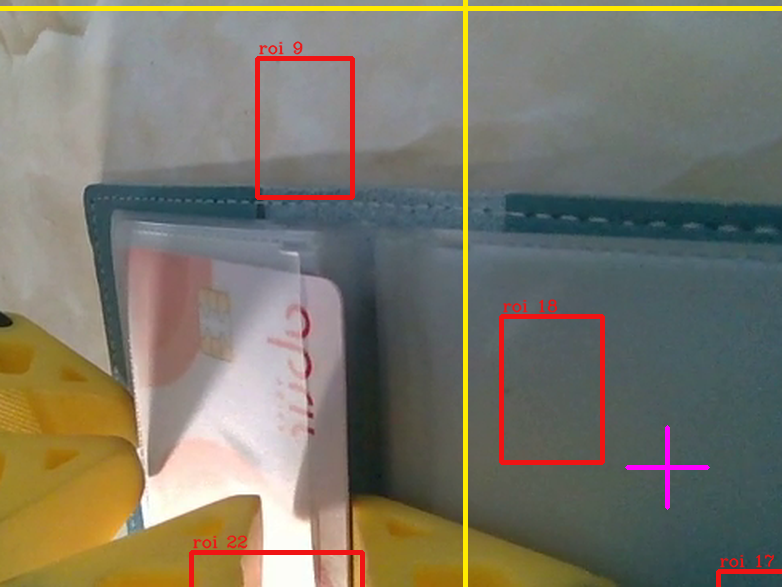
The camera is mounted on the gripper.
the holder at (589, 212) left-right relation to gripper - Right.
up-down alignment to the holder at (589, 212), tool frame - Up by 0.049m.
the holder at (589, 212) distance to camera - 0.073m.
